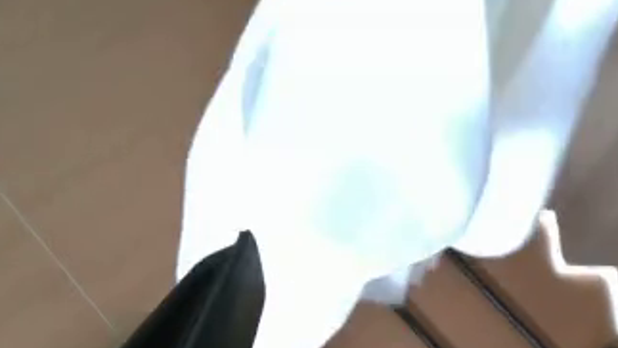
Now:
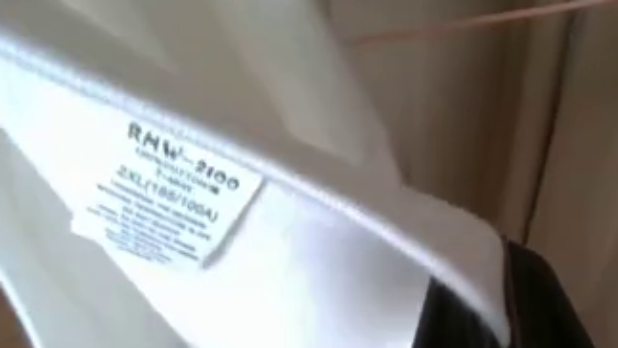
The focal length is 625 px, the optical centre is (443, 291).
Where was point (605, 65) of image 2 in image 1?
out of view
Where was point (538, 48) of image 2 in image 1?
out of view
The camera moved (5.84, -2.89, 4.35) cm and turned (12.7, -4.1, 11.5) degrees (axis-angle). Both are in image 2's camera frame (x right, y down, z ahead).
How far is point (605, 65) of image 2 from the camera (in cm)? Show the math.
In image 1: out of view, so can't triangulate
Depth ≈ 68.1 cm
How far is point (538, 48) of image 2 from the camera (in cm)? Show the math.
In image 1: out of view, so can't triangulate
Depth ≈ 70.1 cm
